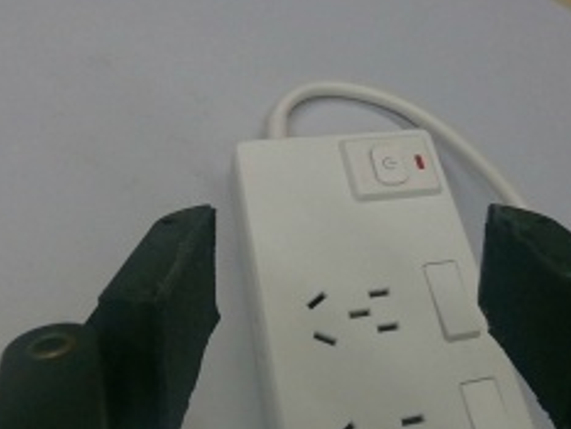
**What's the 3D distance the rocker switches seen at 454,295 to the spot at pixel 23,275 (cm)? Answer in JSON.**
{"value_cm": 15.9}

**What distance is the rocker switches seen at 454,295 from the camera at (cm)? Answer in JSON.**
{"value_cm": 19.2}

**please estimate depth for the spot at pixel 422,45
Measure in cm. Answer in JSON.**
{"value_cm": 28.6}

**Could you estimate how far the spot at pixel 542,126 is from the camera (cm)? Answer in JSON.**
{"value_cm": 27.2}

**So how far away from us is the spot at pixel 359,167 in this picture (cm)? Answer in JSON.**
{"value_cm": 21.1}

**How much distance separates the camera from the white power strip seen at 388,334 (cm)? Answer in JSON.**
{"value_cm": 18.4}

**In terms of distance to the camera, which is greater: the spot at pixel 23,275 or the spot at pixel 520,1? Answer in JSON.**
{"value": "spot at pixel 520,1"}

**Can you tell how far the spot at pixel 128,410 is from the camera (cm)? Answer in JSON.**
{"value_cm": 7.2}

